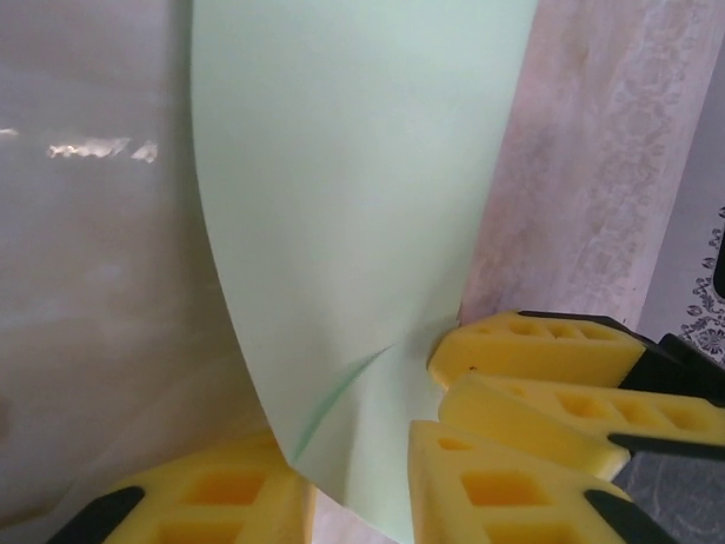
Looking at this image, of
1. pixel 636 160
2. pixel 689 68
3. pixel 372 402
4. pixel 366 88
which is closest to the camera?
pixel 366 88

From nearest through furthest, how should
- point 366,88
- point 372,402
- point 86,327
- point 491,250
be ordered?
1. point 86,327
2. point 366,88
3. point 372,402
4. point 491,250

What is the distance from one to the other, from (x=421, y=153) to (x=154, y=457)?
3.32 inches

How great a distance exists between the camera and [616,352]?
0.13 metres

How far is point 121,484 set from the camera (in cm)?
6.6

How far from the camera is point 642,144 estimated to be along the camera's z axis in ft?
0.96

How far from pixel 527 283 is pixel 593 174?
0.08 metres

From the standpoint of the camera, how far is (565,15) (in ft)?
0.50

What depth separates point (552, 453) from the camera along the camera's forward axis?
85 mm

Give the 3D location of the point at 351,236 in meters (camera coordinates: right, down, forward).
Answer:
(-0.002, -0.008, 0.099)

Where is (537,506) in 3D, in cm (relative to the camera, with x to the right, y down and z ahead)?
(2.3, 3.1, 6.1)

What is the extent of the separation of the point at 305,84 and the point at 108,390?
5.8 centimetres

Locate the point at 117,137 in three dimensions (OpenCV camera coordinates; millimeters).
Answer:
(-32, -17, 59)

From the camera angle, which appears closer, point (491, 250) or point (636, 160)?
point (491, 250)

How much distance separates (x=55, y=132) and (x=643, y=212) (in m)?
0.40

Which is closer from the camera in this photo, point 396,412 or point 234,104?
point 234,104

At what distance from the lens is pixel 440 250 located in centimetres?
13.0

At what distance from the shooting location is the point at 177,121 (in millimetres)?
65

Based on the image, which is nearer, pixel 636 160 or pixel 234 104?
pixel 234 104

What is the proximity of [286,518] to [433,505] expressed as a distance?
0.02 meters

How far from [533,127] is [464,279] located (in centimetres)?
5.9

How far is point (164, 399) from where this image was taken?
0.08m

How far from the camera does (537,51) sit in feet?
0.47
